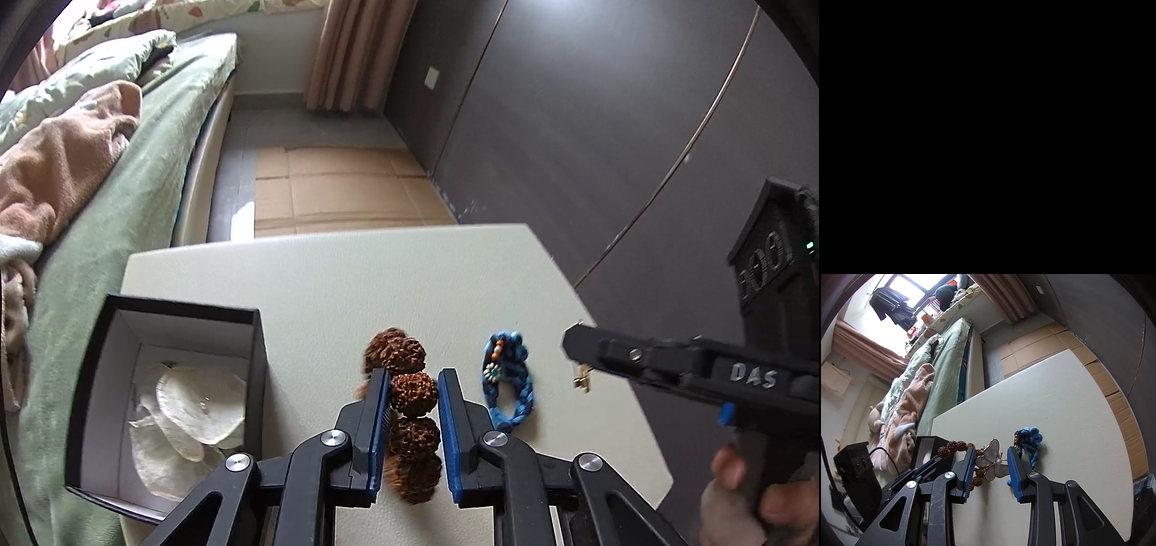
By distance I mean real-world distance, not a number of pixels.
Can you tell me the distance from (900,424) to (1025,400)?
492 mm

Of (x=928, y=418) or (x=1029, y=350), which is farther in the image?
(x=1029, y=350)

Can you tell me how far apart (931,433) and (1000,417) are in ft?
0.83

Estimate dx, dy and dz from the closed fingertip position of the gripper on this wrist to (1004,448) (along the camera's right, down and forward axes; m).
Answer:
(0.023, 0.015, 0.084)

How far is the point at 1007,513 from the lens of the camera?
0.16m

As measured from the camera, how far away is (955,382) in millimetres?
602

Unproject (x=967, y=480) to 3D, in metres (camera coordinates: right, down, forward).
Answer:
(-0.015, 0.039, 0.074)

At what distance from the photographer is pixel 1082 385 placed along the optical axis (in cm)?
16.4

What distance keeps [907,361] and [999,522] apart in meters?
2.19

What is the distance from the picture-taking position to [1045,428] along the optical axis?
0.600ft

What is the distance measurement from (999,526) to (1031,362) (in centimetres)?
94.5

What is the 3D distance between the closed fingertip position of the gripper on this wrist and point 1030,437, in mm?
73

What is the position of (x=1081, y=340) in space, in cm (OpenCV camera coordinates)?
(64.9, -55.4, 62.1)

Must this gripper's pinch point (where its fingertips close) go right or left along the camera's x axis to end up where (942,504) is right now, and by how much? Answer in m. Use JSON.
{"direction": "left", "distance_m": 0.025}

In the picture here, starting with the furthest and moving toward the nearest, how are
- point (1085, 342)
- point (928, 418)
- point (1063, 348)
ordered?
point (1063, 348) → point (1085, 342) → point (928, 418)

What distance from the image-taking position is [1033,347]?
0.90 metres

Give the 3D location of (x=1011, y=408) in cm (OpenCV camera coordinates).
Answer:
(3.9, -1.8, 23.8)

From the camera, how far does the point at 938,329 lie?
1261 millimetres

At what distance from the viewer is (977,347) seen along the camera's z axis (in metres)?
1.07

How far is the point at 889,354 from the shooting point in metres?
1.33

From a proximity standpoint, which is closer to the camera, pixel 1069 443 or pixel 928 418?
pixel 1069 443

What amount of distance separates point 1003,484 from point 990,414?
0.448 ft

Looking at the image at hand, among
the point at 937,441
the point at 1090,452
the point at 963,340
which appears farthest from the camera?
the point at 963,340

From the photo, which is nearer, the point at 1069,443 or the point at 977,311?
the point at 1069,443

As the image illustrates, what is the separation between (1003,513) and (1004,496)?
0.098 ft

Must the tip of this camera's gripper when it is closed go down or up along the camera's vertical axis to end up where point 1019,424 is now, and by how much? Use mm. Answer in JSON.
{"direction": "up", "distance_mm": 26}

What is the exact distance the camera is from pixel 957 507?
0.699 feet
